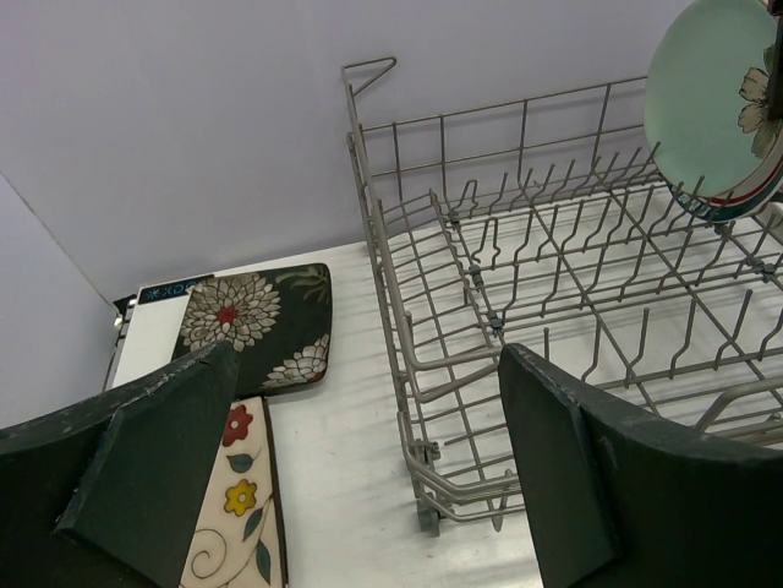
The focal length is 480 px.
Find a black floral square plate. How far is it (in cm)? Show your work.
Pixel: (273, 312)
Edge pixels: (176, 345), (331, 324)
Size in the image = √((331 − 176)² + (345 − 324)²) = 156 px
Real size ≈ 19.6 cm
Distance = focal length × real size ÷ size in the image = 480 × 19.6 ÷ 156 = 60.3 cm
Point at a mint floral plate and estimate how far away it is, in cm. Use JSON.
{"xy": [716, 143], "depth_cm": 49.5}
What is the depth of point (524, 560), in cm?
39.6
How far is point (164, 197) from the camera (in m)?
0.611
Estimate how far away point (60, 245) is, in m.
0.625
